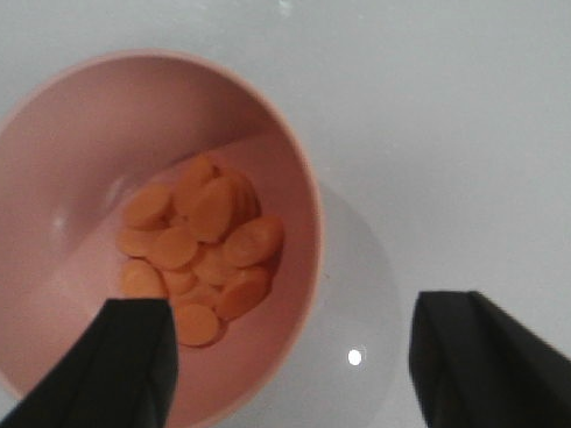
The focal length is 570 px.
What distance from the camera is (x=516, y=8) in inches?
9.27

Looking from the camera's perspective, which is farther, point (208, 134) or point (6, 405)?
point (6, 405)

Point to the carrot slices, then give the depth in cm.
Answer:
(196,243), 23.7 cm

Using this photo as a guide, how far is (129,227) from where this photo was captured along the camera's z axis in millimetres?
249

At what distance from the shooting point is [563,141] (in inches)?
9.08

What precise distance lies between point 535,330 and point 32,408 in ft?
0.658

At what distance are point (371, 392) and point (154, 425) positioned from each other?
0.521 feet

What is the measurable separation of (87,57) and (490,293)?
20.3 centimetres

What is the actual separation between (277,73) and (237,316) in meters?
0.106

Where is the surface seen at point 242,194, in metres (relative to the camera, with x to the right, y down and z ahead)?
(-0.018, -0.008, 0.237)

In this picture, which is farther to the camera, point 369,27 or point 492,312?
point 369,27

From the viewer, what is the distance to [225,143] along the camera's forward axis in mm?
237

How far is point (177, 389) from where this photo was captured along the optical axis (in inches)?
8.73

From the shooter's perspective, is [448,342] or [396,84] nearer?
[448,342]

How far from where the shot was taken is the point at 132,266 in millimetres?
248

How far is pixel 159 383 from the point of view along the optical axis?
0.318ft

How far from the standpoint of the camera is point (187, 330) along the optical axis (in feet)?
0.768

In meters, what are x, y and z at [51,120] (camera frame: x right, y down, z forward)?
(-0.089, -0.036, 0.218)
